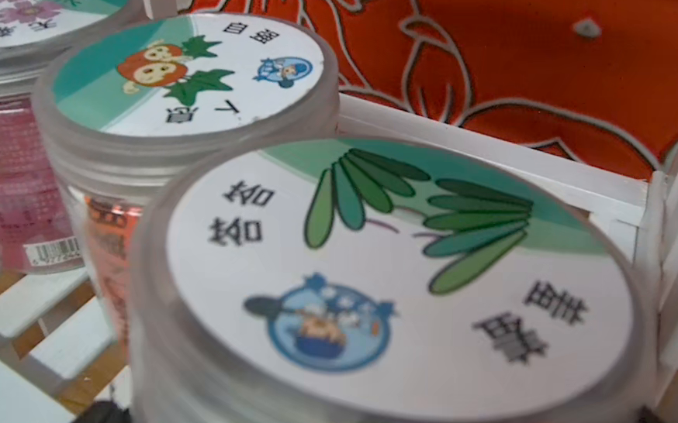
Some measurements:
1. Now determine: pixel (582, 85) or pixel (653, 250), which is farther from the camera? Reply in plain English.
Between pixel (582, 85) and pixel (653, 250), the greater distance from the camera belongs to pixel (582, 85).
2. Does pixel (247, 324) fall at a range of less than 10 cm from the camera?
Yes.
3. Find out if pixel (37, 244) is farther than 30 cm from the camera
No.
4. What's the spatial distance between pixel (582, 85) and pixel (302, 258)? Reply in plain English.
Measured point to point, pixel (582, 85) and pixel (302, 258) are 40.4 cm apart.
